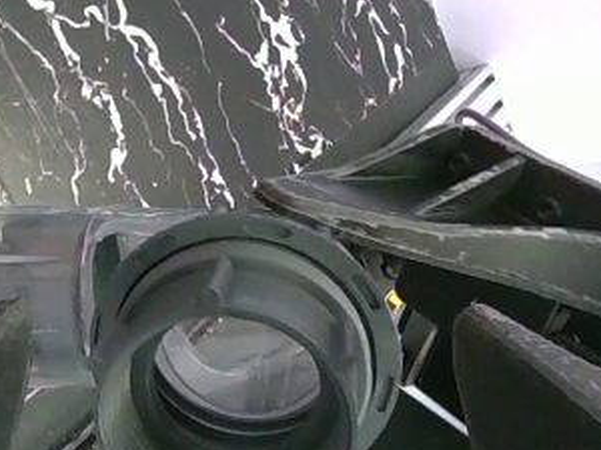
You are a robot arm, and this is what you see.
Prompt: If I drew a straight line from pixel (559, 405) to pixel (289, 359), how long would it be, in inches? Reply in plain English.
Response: approx 3.4in

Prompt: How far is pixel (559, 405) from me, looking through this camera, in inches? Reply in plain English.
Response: I'd say 4.0in.

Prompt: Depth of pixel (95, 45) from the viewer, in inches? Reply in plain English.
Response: 17.3in, roughly.

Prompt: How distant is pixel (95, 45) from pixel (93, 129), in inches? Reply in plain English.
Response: Approximately 2.0in.

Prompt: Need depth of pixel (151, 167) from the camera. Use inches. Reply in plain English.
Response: Roughly 18.2in from the viewpoint.

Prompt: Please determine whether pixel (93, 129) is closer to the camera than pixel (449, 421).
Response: no

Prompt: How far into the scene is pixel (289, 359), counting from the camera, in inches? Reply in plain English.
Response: Around 7.0in.

